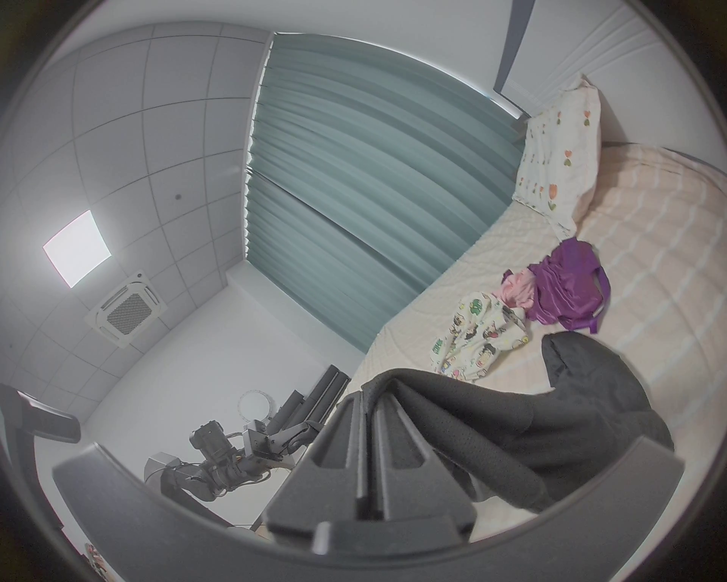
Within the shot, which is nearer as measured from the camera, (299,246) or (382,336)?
(382,336)

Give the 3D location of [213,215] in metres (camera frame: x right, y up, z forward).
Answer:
(-1.919, 0.981, 2.045)

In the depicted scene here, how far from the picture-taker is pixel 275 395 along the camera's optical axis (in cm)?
260.0

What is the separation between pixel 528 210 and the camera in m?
0.641

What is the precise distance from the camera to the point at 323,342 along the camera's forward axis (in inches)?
119.32

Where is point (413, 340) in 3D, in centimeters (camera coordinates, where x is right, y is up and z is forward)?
(27.1, -26.0, 101.9)

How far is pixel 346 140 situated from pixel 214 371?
3418 millimetres

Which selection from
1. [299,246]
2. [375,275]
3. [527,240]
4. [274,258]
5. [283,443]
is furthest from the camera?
[274,258]

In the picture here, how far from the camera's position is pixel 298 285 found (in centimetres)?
292.0

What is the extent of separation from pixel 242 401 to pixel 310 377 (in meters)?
1.119

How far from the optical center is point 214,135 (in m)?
1.338

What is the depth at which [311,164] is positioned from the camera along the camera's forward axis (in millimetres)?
1651

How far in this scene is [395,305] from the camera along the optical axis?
2.223 meters

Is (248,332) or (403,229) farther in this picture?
(248,332)

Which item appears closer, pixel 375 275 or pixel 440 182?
pixel 440 182

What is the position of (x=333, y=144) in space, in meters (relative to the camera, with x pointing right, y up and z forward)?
(-0.258, 1.268, 1.450)

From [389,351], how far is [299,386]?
2.223 metres

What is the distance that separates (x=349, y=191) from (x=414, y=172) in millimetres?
613

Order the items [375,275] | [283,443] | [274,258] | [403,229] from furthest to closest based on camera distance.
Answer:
[274,258]
[375,275]
[403,229]
[283,443]

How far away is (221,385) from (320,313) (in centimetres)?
192.0

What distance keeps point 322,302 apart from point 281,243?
1025 millimetres

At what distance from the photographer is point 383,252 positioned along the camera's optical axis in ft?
6.188

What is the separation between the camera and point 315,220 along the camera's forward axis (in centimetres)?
203.7
